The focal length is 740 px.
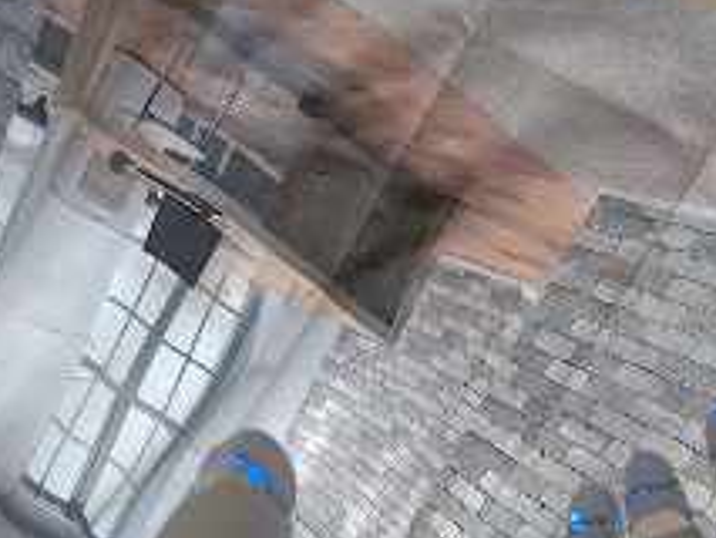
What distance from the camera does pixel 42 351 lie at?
0.799 meters

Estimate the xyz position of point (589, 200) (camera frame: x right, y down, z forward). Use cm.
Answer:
(17.7, -4.6, 55.3)

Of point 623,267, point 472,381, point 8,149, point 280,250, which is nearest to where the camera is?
point 623,267

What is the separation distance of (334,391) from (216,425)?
124 mm

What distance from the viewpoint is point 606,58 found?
56.7cm

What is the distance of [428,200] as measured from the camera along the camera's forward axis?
0.619 meters

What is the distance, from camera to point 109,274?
774 millimetres

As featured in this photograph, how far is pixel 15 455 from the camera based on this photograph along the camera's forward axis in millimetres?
808

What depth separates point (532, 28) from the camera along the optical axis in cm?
60.2

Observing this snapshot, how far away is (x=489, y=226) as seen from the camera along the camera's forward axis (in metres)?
0.586

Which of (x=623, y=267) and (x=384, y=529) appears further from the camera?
(x=384, y=529)

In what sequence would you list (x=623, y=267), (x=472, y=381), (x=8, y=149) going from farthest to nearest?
(x=8, y=149), (x=472, y=381), (x=623, y=267)

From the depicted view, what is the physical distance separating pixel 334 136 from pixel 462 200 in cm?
13.7

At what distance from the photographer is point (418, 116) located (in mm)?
641

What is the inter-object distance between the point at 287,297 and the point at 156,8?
0.303 metres

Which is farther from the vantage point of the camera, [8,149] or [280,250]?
[8,149]

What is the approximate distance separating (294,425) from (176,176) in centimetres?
25.0

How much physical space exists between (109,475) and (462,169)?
434 millimetres

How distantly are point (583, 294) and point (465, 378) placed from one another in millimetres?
110

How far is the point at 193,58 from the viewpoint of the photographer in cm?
73.7

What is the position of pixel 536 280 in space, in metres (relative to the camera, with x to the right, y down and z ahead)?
(0.139, 0.010, 0.562)

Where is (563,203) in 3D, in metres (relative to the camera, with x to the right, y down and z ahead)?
(0.159, -0.044, 0.561)
